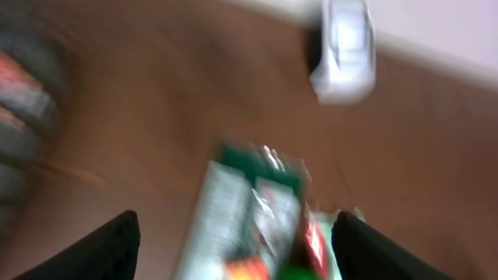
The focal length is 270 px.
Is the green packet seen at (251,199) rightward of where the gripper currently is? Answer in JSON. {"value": true}
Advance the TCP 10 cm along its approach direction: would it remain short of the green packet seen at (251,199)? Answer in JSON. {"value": true}
